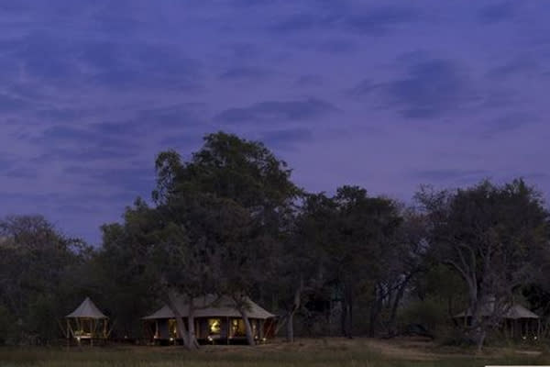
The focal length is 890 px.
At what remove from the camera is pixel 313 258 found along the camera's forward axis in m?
60.7

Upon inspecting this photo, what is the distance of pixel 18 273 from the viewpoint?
7406cm

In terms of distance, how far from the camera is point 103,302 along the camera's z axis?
213 feet

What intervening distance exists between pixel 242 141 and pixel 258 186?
426cm

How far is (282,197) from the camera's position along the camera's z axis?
6178 cm

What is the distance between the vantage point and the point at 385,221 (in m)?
62.8

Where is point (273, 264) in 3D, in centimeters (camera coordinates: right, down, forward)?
(-9, 518, 5681)

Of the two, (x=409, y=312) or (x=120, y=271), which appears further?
(x=409, y=312)

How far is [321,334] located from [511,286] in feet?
68.6

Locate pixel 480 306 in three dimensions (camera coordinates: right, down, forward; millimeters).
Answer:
(12533, 7508, 54188)

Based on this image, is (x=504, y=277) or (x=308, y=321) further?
(x=308, y=321)

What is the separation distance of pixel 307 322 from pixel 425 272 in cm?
1072

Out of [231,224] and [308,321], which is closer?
[231,224]

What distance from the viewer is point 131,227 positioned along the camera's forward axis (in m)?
56.4

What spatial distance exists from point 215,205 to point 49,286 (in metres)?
21.0

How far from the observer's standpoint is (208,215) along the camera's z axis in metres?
56.6

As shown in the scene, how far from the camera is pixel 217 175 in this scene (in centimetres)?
6228

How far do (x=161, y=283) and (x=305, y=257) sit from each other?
10.9 metres

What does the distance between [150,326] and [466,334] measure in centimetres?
2349

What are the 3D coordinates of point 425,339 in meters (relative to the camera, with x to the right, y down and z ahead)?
(10.98, 11.32, 64.81)

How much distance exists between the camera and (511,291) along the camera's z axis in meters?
54.7
